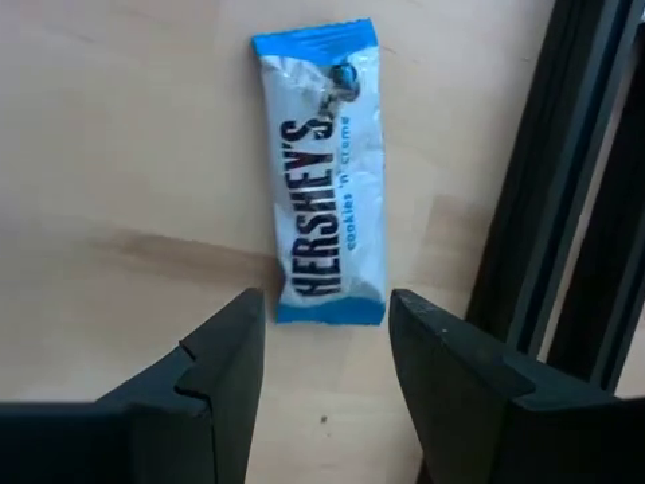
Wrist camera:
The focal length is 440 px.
how far away is the black frame rail at pixel [555, 202] from the camera in this shot
No need to be exact.
Answer: about 16 cm
Tell me how far into the scene the surface at [178, 370] sits, measured from the camera. No need to be exact.
Answer: about 7 cm
What's the distance between the black frame rail at pixel [555, 202] and the surface at [625, 112]? No need to be exact.
Answer: about 7 cm
